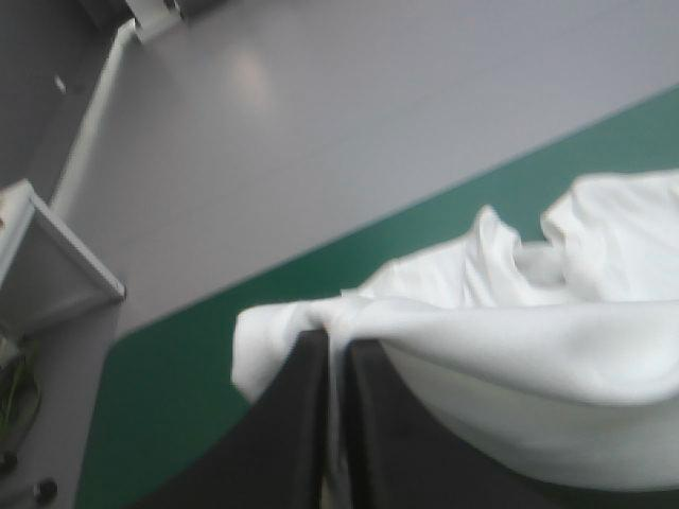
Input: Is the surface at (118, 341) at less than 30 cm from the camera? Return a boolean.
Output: false
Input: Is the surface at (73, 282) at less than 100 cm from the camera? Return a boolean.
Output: false
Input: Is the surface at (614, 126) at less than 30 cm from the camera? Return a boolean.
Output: false
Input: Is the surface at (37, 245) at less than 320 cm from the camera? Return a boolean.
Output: true
